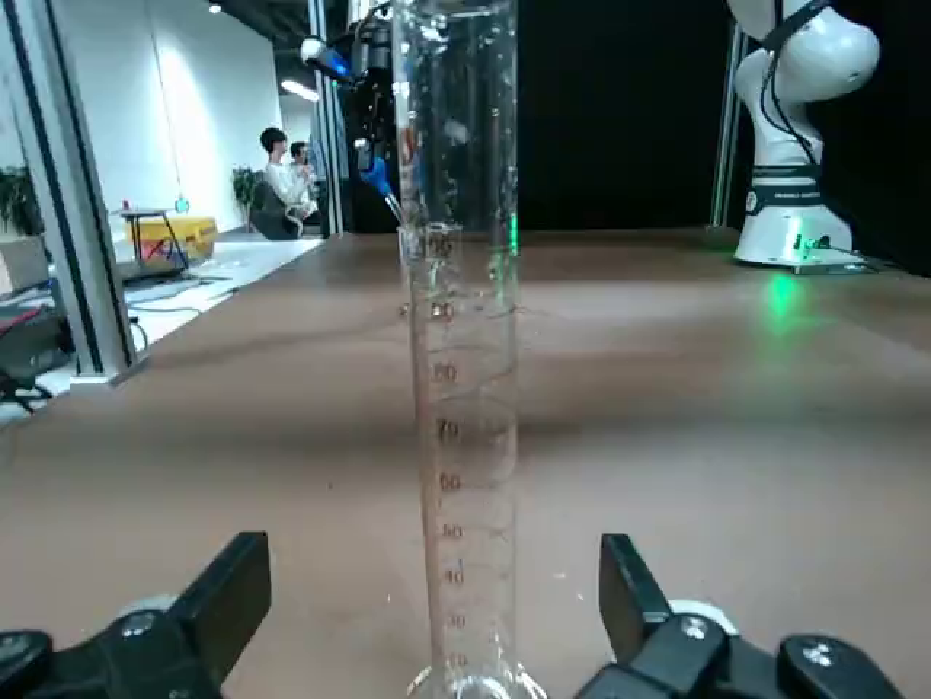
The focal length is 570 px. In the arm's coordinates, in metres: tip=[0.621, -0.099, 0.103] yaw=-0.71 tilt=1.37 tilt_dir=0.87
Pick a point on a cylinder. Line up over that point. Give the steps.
Cylinder: pixel (470, 437)
Where the gripper would land: (438, 540)
Gap right in the picture ≈ 0.010 m
Gap up in the picture ≈ 0.008 m
Picture right, in the arm's axes = (cos(yaw), sin(yaw)) = (cos(-0.71), sin(-0.71)) = (0.758, -0.652)
Picture up, in the arm's axes = (-sin(yaw), cos(yaw)) = (0.652, 0.758)
Move = gap right * picture right + gap up * picture up = 0.010 * (0.758, -0.652) + 0.008 * (0.652, 0.758) = (0.013, 0.000) m
New position = tip + move = (0.621, -0.099) + (0.013, 0.000) = (0.634, -0.099) m
Length of the move = sqrt(0.013^2 + 0.000^2) = 0.013 m
Already lined up (within 0.02 m)? 0.013 < 0.02, so yes
